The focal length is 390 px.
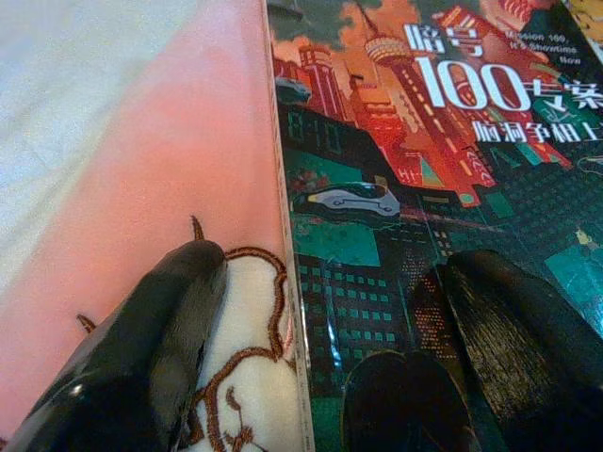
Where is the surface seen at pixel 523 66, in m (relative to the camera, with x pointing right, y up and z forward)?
(0.087, 0.065, 0.151)

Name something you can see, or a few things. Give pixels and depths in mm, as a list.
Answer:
- pink pillow [169,187]: 125 mm

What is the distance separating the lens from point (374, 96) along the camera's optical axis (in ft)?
0.43

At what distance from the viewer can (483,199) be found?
0.390 ft

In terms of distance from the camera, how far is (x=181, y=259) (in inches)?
3.55

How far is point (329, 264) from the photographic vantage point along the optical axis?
0.10 meters

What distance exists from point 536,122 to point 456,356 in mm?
96

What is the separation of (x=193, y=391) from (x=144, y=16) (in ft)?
1.48

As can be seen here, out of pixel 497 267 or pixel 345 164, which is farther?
pixel 345 164

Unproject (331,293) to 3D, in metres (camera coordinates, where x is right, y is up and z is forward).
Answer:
(0.007, -0.016, 0.095)

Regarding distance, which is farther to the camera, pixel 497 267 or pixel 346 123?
pixel 346 123

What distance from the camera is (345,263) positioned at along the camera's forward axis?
0.10 metres

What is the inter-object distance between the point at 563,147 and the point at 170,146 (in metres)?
0.14

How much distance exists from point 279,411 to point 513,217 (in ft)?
0.29

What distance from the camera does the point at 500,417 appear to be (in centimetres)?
7.7

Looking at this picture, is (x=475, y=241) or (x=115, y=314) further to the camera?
(x=475, y=241)

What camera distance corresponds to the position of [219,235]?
0.382ft

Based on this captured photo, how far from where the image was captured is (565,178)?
0.13m
